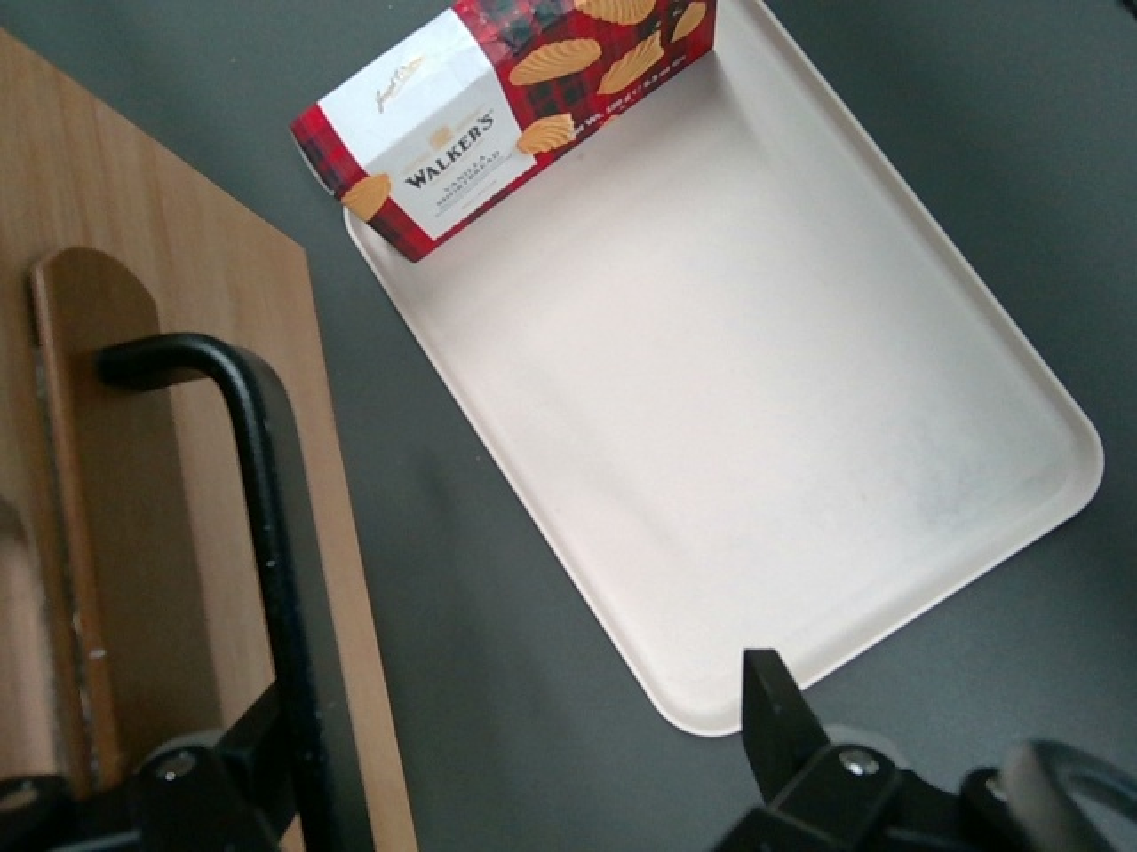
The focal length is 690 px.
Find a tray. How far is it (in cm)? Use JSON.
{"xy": [926, 533], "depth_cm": 36.0}
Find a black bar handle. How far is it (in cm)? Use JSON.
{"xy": [267, 533], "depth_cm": 11.6}
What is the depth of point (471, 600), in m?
0.389
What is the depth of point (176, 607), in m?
0.142
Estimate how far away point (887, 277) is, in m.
0.370
